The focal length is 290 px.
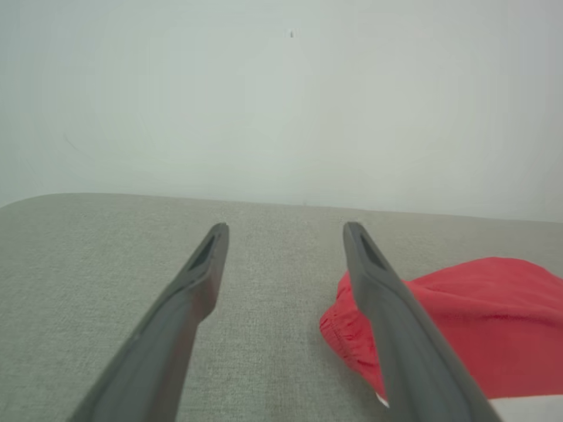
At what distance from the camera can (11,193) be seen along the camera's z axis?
0.575 m

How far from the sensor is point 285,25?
0.480 metres

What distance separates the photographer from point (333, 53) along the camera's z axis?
0.502 metres

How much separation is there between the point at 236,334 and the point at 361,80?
488mm

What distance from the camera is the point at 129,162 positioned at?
1.852 ft

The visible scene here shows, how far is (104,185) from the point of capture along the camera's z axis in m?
0.581

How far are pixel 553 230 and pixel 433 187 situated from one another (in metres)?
0.223

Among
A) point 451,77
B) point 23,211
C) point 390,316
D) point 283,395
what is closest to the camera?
point 390,316

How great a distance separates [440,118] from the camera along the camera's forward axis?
1.828 ft

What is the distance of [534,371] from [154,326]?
230 mm

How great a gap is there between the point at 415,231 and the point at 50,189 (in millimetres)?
695

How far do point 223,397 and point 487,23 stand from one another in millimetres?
676

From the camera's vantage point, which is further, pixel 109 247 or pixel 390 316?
pixel 109 247

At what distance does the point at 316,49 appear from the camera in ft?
1.632

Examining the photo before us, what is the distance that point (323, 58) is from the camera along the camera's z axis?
1.655 ft

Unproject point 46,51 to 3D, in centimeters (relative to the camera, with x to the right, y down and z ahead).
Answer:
(-39.9, -27.1, 47.1)

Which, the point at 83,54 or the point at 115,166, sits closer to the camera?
the point at 83,54

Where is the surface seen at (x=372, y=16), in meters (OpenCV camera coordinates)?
(0.153, -0.326, 0.479)

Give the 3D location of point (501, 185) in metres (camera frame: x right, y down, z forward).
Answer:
(0.494, -0.058, 0.624)

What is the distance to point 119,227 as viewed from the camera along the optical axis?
344 mm

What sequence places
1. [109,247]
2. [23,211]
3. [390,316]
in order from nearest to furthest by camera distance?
[390,316]
[109,247]
[23,211]

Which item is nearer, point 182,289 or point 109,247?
point 182,289

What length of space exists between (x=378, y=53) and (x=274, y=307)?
48.0 cm
